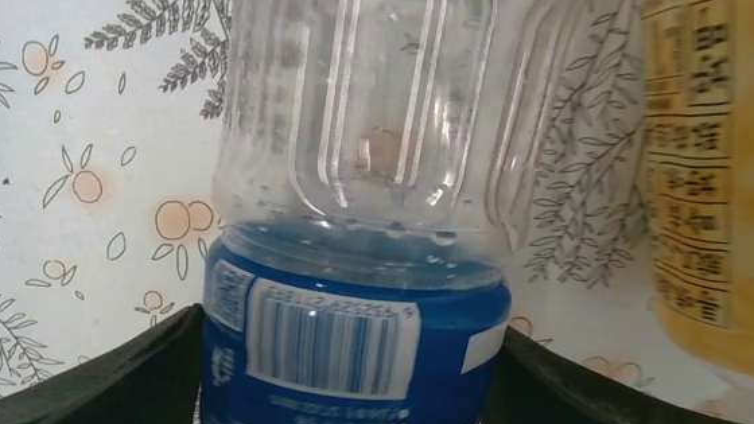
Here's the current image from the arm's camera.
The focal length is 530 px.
Annotating this image, I draw a line starting at the gripper and ending at the yellow-label bottle at (706,7). Does it head left or right?
=> Right.
Suppose a detector swapped the horizontal pixel positions of the yellow-label bottle at (706,7) and the barcode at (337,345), with x growing rightward. Would the x-value it gives the barcode be too large or too small?
=> Too large.
With scissors working up from the picture's bottom, which of the barcode or the blue-labelled bottle at (395,62) do they reach first?
=> The barcode.
